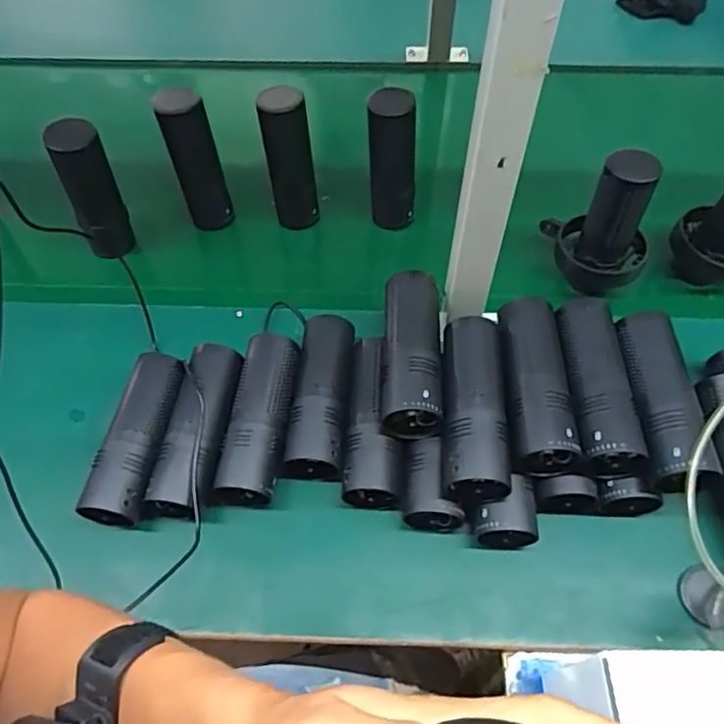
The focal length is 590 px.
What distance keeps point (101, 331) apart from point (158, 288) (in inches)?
3.43

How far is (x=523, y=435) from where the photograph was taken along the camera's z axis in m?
0.494

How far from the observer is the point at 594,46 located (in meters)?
0.979

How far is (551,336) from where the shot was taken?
54.0cm

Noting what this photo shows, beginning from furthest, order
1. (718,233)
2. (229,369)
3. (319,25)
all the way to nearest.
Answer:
(319,25)
(718,233)
(229,369)

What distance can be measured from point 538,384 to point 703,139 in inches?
31.75

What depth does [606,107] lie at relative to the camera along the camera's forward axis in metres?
1.020

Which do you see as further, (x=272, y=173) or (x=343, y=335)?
(x=272, y=173)

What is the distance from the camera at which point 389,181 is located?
0.708 m

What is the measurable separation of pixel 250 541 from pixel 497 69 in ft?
1.444

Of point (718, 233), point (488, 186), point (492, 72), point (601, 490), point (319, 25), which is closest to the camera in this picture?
point (492, 72)

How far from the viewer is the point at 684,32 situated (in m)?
1.006

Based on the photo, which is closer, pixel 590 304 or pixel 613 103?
pixel 590 304

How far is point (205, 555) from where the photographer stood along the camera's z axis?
1.792 ft

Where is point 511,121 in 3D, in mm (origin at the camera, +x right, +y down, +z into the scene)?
(108, -174, 429)

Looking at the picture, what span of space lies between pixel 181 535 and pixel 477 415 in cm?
29.5

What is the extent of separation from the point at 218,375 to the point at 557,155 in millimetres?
820

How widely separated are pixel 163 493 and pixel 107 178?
36.7 cm

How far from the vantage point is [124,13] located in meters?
1.246

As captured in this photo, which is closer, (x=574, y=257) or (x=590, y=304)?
(x=590, y=304)

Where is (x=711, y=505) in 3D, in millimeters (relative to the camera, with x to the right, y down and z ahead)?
(330, 136, 560)

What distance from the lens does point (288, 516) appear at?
1.839 ft

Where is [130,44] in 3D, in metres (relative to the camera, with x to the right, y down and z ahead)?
(-0.511, -0.702, 1.312)
